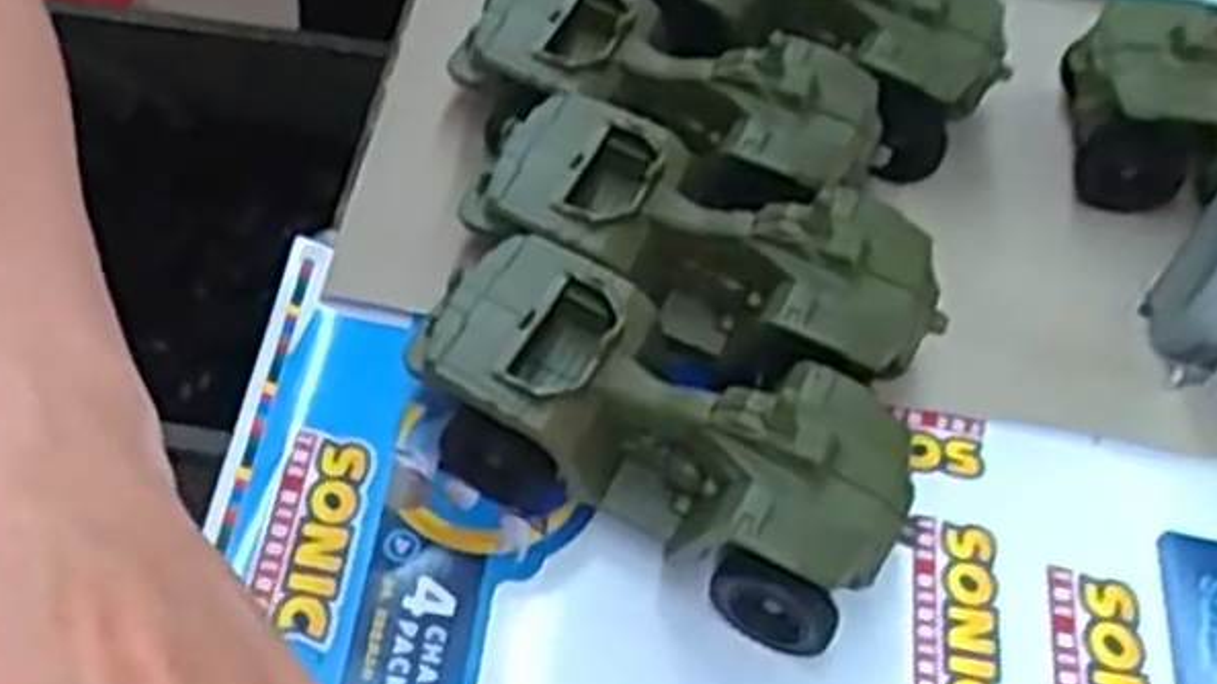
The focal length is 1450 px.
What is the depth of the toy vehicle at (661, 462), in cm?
53.8
